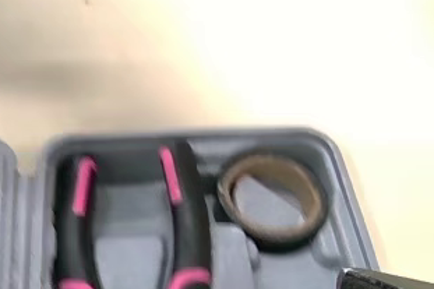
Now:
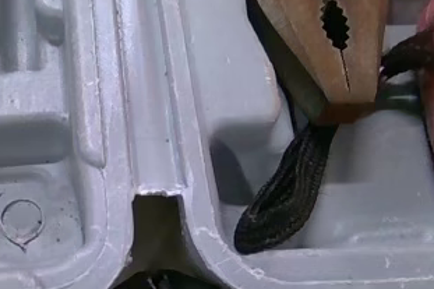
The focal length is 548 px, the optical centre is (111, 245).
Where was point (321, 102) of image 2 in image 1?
out of view
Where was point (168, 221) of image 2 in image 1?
out of view
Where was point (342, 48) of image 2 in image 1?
out of view
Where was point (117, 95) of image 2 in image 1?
out of view
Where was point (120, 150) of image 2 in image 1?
out of view
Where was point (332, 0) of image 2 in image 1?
out of view
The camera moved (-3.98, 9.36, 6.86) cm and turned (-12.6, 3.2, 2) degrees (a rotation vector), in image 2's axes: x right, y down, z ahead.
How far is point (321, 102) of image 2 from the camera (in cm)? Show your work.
Same point in image 1: out of view, so can't triangulate
Depth ≈ 10.3 cm
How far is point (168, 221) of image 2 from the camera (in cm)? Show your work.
Same point in image 1: out of view, so can't triangulate
Depth ≈ 9.0 cm
